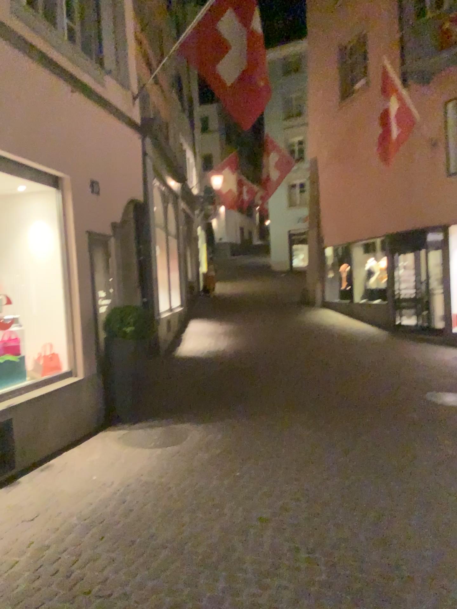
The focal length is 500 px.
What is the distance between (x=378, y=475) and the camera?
414 centimetres

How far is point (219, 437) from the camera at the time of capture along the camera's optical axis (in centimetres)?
480

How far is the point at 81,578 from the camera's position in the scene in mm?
2637

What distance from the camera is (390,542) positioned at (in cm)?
315

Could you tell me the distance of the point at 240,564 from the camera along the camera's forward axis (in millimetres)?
2846

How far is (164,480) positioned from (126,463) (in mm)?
463

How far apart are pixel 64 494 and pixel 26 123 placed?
313 centimetres

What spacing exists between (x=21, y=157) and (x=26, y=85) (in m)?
0.64

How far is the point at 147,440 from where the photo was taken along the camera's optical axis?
15.5ft

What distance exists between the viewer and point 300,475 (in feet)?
13.3

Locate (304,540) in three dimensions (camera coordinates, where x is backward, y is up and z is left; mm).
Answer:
(-3121, -1499, -477)

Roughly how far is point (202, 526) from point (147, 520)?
0.36 metres

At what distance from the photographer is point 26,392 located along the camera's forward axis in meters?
4.43

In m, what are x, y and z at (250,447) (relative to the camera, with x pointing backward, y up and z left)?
(-4.60, -1.36, -0.20)

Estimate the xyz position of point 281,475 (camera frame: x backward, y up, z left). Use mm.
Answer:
(-4039, -1425, -427)

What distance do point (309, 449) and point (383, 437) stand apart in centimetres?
87

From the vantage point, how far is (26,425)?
4.32m
